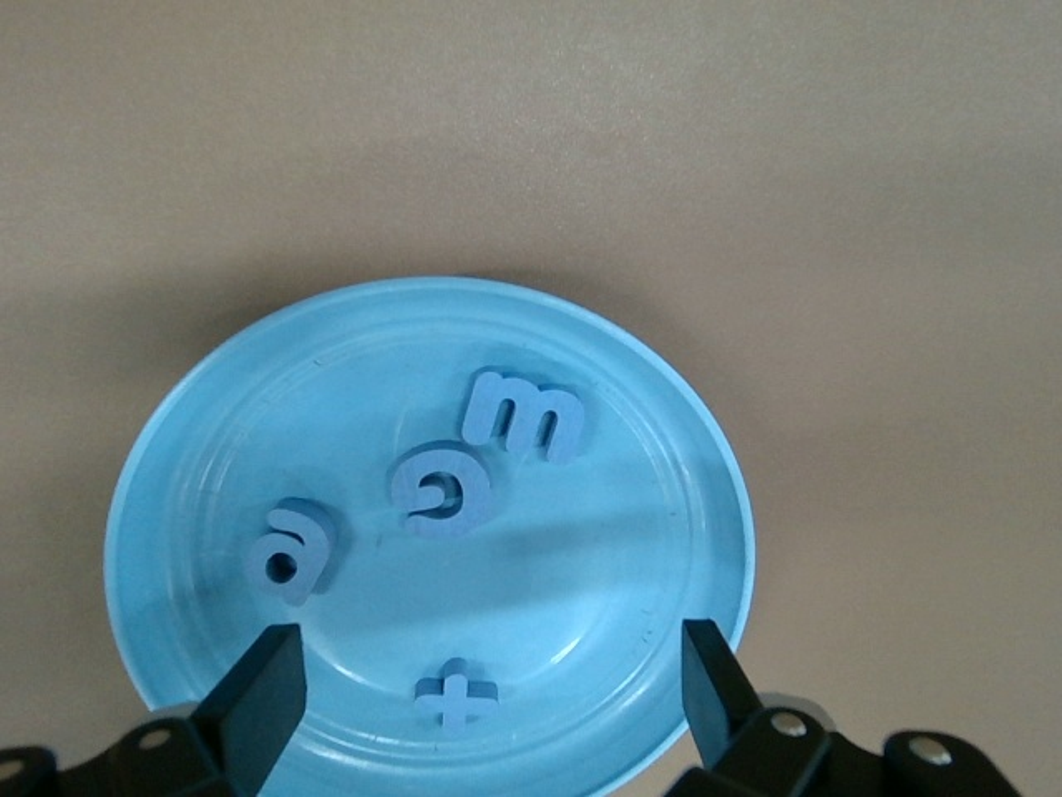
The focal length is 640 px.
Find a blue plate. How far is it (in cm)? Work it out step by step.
Position in the image: (199, 449)
Endpoints: (107, 537), (754, 537)
Span in pixels = 754 - 107 = 647 px
Physical span ~ 19.1 cm
Depth = focal length * physical span / span in pixels = 640 * 19.1 / 647 = 18.9 cm
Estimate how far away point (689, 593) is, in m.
0.220
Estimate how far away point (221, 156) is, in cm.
17.9
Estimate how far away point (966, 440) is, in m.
0.226
